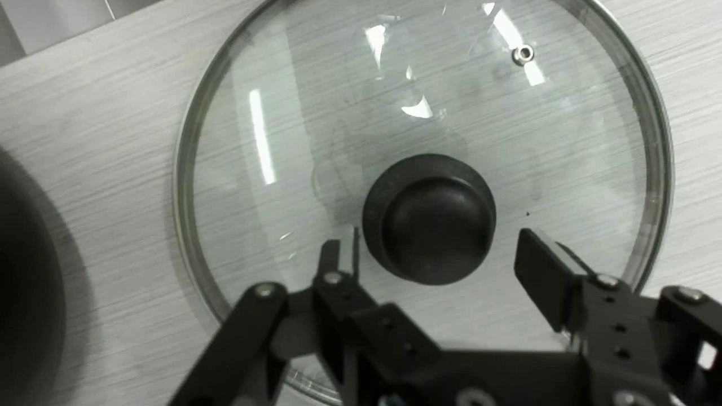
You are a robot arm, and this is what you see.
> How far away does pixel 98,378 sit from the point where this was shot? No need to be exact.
About 24 cm
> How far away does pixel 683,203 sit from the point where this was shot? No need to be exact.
About 22 cm
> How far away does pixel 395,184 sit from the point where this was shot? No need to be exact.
About 18 cm
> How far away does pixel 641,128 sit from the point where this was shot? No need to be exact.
About 21 cm
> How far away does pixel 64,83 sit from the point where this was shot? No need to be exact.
About 21 cm
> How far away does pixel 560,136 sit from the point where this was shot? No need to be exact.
About 21 cm
